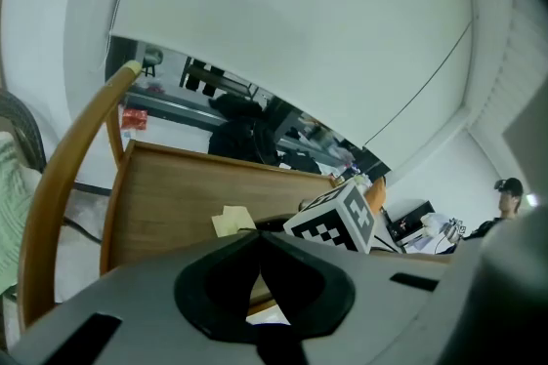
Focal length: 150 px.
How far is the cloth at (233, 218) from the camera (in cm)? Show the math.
Physical size ≈ 6.5 cm
Edge pixels: (213, 224), (249, 214)
Size in the image = √((249 - 213)² + (224 - 214)²) = 37 px
Distance from the camera = focal length × physical size / size in the image = 150 × 6.5 / 37 = 26.4 cm
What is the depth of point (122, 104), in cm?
53.6
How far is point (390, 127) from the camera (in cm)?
99.7
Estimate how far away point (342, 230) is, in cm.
11.6
